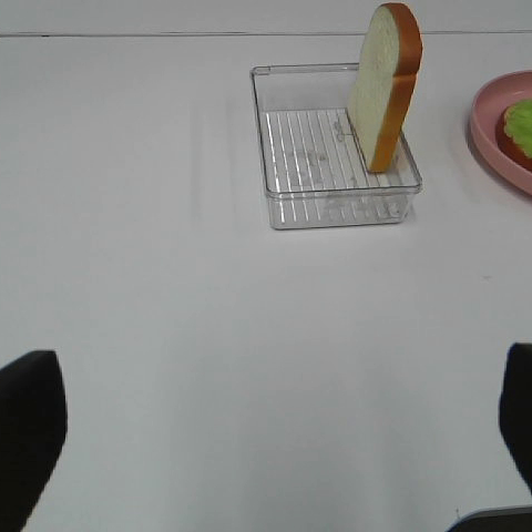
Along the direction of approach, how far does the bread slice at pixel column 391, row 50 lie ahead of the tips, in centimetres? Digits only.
38

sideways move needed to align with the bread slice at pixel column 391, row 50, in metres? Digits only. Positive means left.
-0.10

